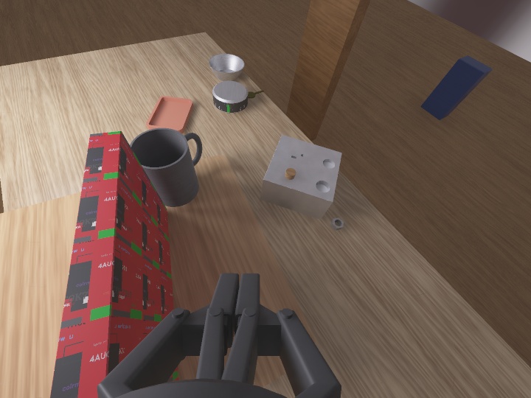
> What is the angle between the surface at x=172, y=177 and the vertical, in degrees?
0
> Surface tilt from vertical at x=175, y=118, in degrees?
90
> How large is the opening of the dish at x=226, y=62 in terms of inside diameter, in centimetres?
9.0
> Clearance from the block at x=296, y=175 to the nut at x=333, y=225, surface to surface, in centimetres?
2.1
